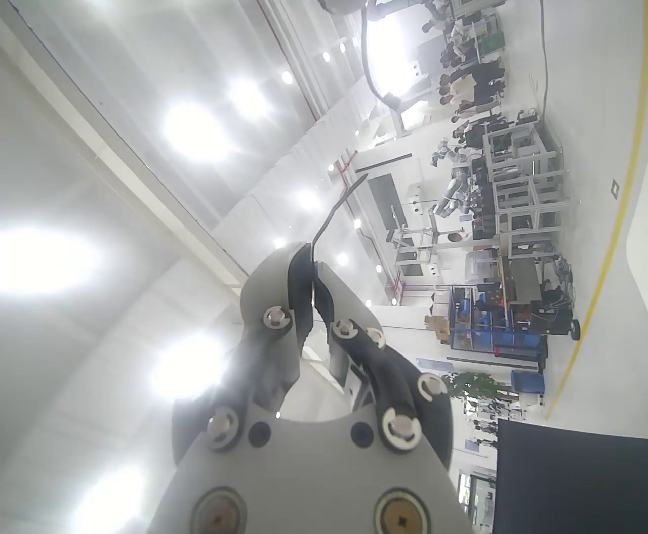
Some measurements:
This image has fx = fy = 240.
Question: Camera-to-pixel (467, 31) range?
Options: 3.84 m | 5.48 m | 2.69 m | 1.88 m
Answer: 5.48 m

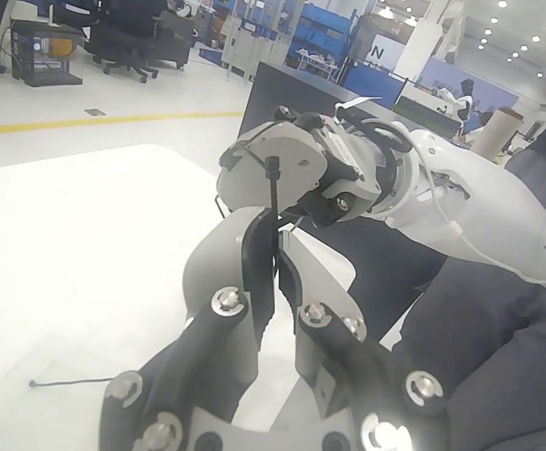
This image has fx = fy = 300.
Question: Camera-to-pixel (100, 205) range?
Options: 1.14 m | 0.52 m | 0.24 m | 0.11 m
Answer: 0.52 m

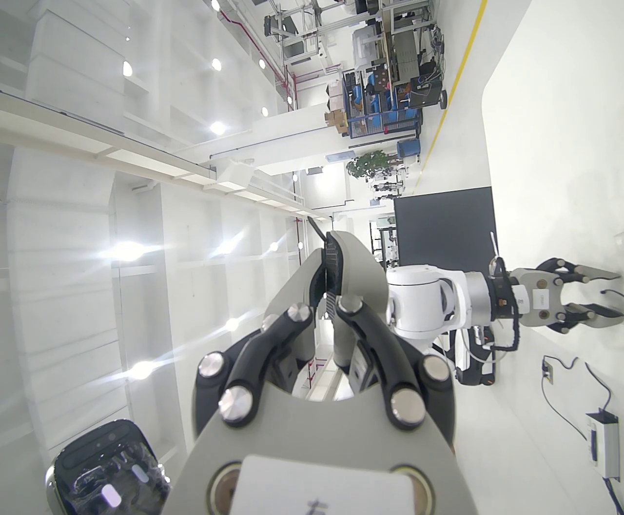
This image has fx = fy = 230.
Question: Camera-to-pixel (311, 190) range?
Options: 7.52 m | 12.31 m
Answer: 7.52 m

